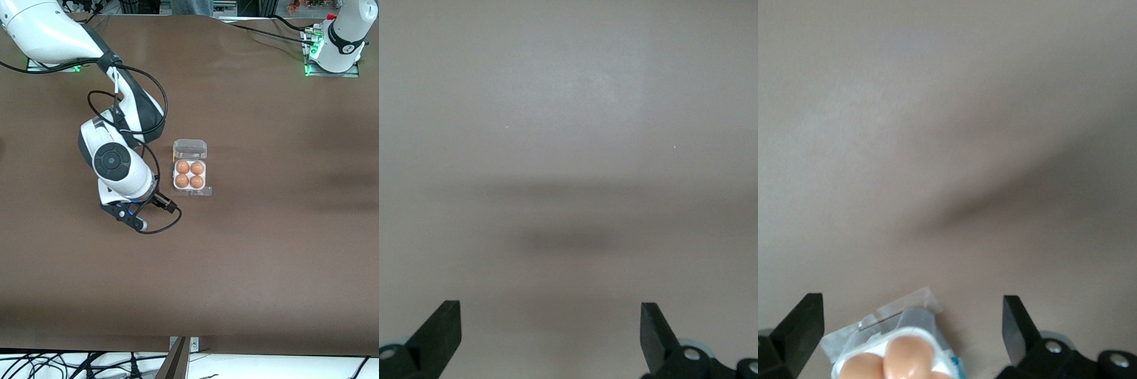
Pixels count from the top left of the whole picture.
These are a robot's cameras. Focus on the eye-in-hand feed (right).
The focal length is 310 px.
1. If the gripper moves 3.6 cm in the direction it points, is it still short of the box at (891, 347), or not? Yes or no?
yes
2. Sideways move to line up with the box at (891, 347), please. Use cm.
3 cm to the left, approximately.
